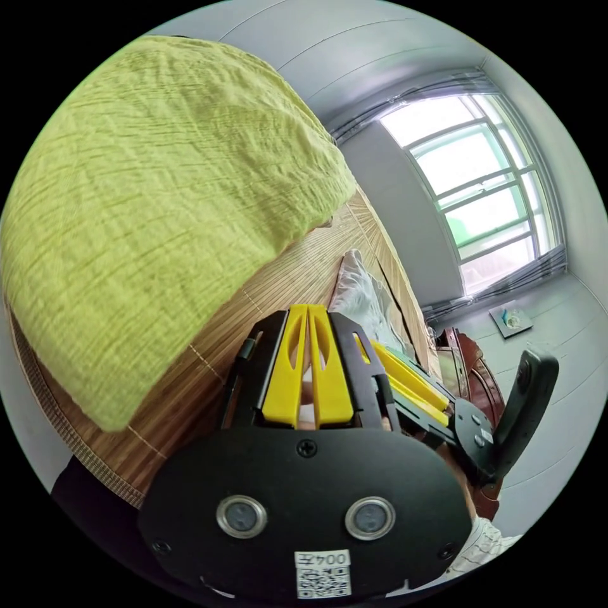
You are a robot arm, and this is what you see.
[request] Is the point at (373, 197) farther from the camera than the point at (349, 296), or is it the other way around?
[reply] the point at (373, 197)
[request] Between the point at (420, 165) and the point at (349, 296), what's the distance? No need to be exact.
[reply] 3.4 m
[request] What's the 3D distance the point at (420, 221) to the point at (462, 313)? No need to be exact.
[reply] 2.0 m
